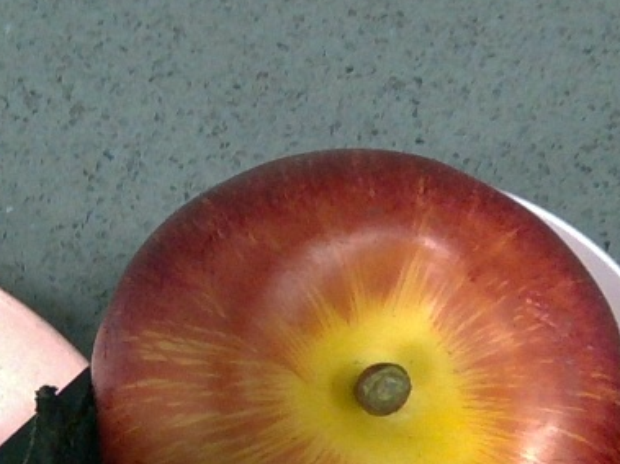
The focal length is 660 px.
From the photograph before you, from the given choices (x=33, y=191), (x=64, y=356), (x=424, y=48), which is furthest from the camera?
(x=424, y=48)

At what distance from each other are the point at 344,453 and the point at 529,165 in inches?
6.85

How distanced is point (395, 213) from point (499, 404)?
0.086 ft

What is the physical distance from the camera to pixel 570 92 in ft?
0.80

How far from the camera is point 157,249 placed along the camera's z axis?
0.285 ft

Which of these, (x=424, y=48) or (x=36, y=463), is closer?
(x=36, y=463)

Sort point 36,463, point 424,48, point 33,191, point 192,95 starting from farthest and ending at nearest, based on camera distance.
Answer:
point 424,48 → point 192,95 → point 33,191 → point 36,463

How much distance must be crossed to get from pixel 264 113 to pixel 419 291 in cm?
15.0

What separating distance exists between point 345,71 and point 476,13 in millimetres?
61

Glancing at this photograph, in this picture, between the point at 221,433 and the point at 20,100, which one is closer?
the point at 221,433

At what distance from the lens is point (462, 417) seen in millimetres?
76

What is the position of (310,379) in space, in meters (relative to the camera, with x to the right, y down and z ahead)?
(0.000, 0.018, 0.076)

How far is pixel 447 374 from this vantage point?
0.08 metres

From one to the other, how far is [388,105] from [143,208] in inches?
3.58

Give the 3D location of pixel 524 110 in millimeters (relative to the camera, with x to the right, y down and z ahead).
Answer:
(75, -43, 235)

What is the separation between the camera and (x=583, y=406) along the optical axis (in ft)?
0.25

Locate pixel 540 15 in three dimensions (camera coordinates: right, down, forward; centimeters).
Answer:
(8.8, -8.3, 25.8)

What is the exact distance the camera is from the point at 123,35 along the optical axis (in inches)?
8.82

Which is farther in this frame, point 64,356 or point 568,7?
point 568,7

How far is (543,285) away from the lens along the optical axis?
0.08 metres

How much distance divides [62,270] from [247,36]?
10.5 centimetres

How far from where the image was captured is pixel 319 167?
3.50 inches

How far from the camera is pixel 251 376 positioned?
2.98 inches
